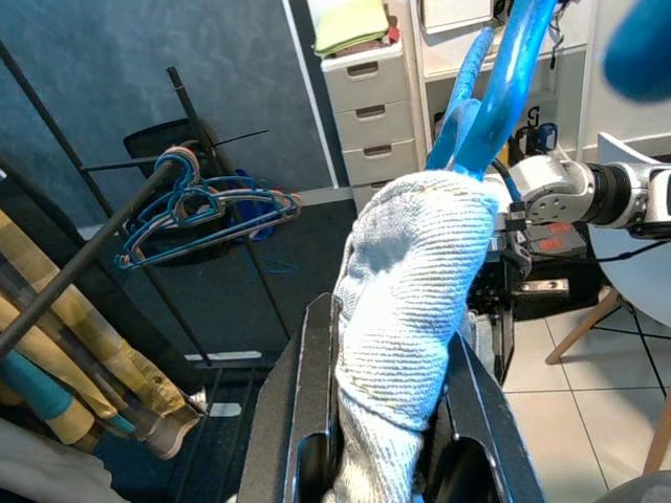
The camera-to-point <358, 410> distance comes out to 6.6 cm.
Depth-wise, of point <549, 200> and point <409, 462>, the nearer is point <409, 462>.
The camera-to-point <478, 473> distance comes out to 6.3 cm.
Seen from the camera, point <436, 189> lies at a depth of 6.6 cm.
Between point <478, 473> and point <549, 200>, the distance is 37.4 cm.
